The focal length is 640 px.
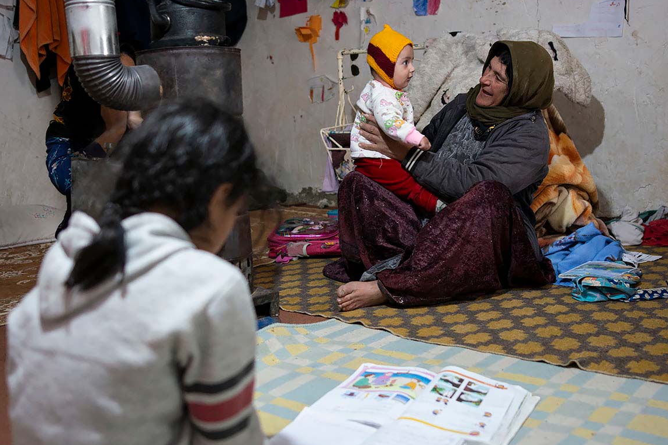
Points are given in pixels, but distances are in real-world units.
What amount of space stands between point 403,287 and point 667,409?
103cm

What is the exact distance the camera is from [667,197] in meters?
3.52

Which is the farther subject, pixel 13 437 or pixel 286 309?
pixel 286 309

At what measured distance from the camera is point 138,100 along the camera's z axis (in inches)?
88.0

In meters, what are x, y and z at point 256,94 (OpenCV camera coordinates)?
(-0.65, -1.08, 5.44)

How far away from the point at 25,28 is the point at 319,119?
2109 millimetres

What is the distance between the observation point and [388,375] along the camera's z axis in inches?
66.8

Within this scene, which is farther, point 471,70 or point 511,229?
point 471,70

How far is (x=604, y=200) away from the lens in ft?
12.3

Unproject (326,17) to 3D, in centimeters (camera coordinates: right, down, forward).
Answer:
(-6, -151, 473)

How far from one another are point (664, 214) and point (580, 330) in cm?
172

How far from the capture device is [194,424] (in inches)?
33.9

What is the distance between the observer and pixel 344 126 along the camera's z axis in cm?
377

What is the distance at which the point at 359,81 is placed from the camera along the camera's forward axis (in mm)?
4540

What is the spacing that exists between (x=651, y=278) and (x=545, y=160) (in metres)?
0.68

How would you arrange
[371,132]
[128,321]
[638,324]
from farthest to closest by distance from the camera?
[371,132] → [638,324] → [128,321]

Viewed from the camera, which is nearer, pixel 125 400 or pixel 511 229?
pixel 125 400

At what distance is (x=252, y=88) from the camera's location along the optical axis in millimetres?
5464

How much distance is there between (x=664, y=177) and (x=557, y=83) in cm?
85

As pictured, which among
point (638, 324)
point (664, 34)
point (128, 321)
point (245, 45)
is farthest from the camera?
point (245, 45)

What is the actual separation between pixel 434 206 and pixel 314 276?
71 centimetres

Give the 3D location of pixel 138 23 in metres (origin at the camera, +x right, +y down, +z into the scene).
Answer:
(-1.32, -1.35, 4.35)

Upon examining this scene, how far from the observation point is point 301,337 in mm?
2102
